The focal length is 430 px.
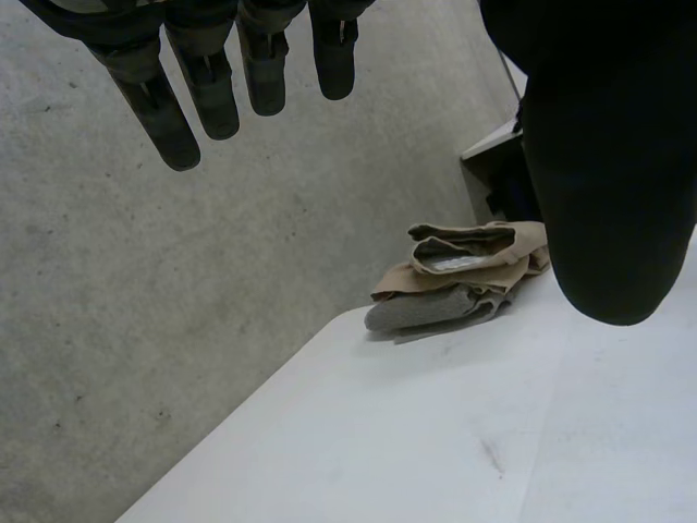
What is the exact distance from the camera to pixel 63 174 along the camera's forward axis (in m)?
0.638

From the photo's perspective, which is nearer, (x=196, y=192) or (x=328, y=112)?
(x=196, y=192)

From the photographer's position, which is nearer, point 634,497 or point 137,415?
point 634,497

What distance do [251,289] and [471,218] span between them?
3.517ft

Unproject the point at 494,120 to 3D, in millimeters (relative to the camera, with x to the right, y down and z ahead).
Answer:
(722, -720, 2115)

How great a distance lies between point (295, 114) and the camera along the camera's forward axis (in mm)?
1048

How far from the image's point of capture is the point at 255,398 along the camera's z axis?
752mm

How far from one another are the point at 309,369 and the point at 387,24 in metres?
1.313

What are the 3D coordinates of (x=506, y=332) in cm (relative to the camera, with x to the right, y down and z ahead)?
(19.5, 8.4, 52.8)

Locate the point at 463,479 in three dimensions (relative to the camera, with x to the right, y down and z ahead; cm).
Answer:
(9.3, 17.5, 34.6)

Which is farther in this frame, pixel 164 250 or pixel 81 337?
pixel 164 250

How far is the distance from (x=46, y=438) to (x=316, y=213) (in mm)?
665

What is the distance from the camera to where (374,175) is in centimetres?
123.1

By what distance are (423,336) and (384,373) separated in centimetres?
8.8

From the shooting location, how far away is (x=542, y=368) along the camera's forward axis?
0.429 m

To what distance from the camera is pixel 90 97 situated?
695 mm

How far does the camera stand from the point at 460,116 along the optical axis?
5.941 feet

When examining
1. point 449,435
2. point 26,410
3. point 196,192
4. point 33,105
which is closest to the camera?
point 449,435

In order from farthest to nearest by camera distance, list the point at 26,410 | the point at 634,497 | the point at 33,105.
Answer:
the point at 33,105 → the point at 26,410 → the point at 634,497

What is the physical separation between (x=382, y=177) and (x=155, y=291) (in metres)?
0.767

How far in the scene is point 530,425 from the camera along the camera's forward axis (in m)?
0.365

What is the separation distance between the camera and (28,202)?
597 millimetres

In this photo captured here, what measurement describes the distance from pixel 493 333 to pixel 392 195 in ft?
2.620
